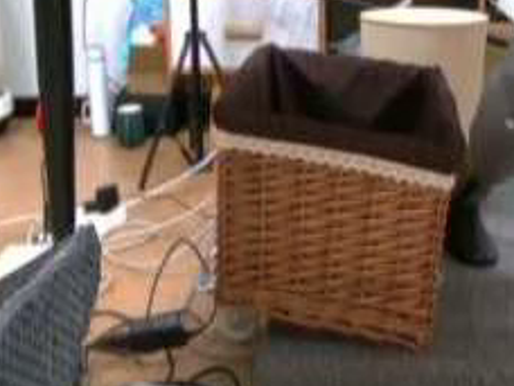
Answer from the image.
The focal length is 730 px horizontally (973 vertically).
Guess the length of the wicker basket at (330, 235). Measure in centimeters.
28.4 cm

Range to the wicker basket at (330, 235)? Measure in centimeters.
92.9 cm

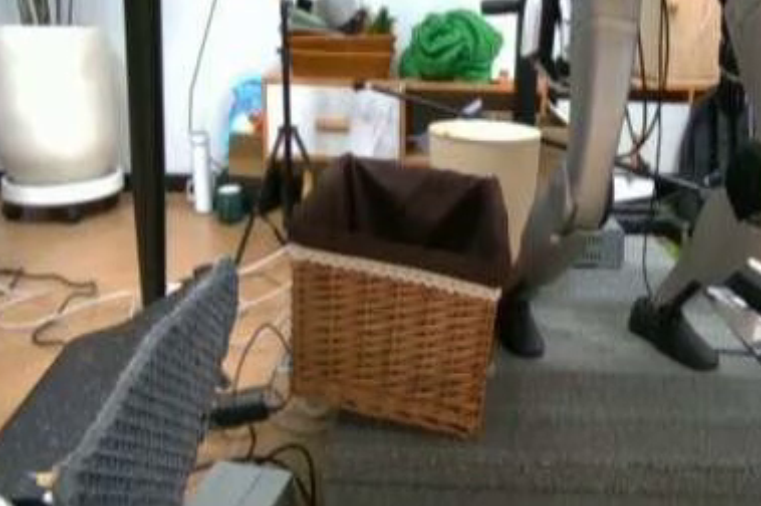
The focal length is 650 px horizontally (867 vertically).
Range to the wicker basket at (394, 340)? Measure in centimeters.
93.7 cm

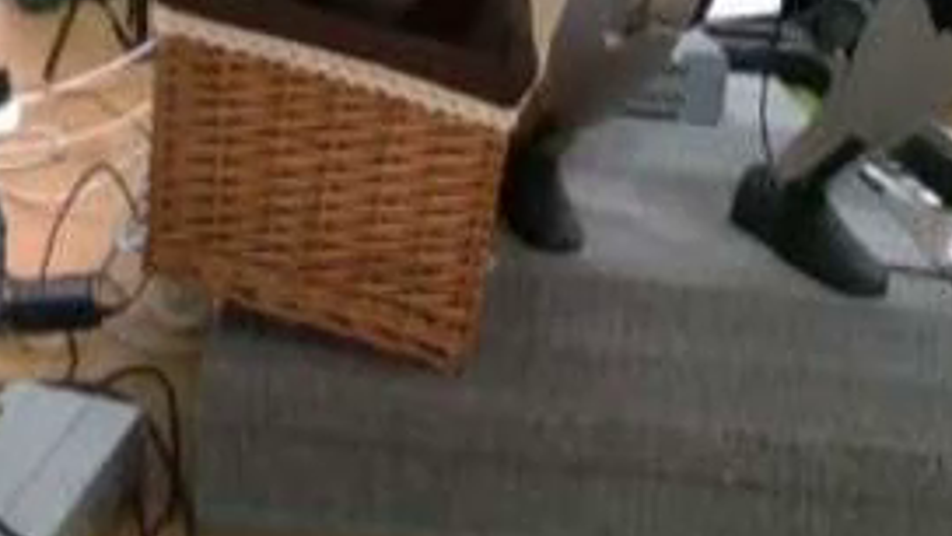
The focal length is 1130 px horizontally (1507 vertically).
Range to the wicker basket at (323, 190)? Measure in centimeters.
94.2 cm

